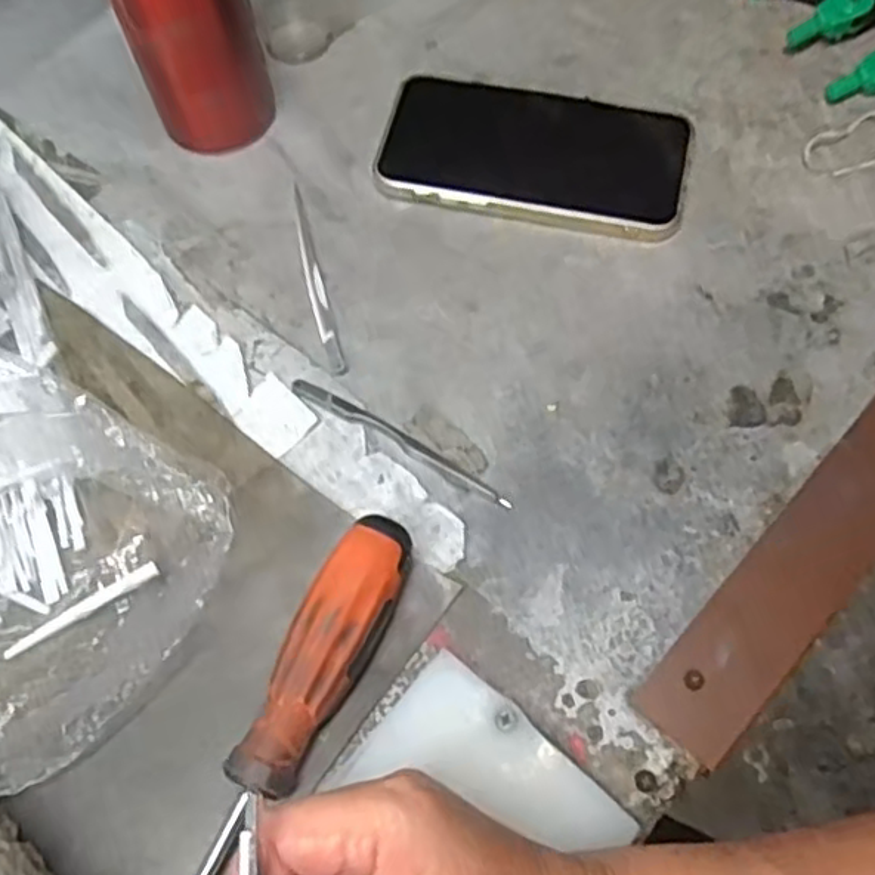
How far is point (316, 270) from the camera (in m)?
0.402
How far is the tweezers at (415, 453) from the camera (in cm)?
36.9
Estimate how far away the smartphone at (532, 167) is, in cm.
42.3
